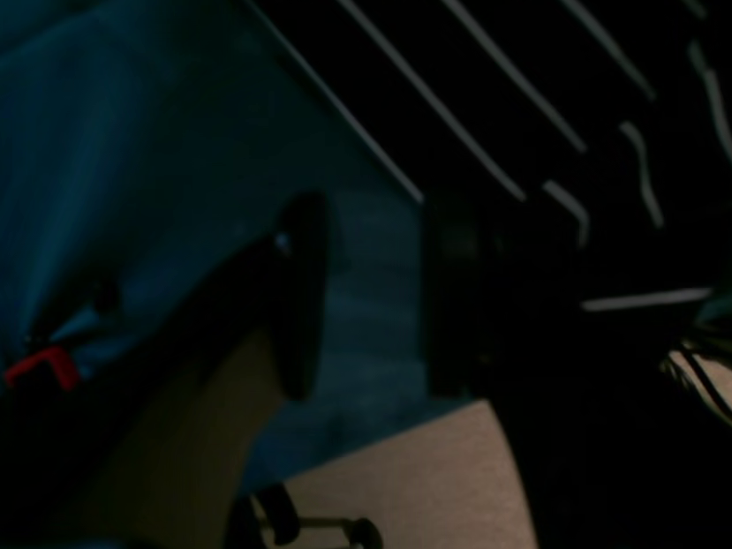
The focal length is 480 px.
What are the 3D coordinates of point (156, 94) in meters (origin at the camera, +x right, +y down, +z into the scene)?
(-0.084, -0.073, 0.197)

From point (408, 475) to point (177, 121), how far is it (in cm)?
98.4

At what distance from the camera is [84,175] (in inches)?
8.19

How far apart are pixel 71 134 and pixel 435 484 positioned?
39.21 inches

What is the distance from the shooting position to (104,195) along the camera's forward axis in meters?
0.207

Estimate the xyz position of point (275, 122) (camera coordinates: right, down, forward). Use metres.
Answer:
(-0.035, -0.059, 0.188)

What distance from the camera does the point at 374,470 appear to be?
1.046 meters

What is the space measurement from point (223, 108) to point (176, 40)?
3.3 cm

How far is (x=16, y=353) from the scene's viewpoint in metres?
0.222

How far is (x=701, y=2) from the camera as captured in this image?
15.0 centimetres

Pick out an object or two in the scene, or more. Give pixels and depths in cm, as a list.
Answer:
- shirt (566, 82): 16.2 cm

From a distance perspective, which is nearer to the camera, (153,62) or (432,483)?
(153,62)

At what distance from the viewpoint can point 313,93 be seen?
0.602 feet

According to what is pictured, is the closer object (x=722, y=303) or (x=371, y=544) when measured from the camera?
(x=722, y=303)

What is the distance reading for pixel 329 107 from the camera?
0.600 feet

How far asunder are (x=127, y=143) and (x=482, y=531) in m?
1.068

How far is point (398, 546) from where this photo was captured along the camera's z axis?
104.6 centimetres

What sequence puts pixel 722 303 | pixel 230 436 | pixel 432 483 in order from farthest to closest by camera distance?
1. pixel 432 483
2. pixel 722 303
3. pixel 230 436
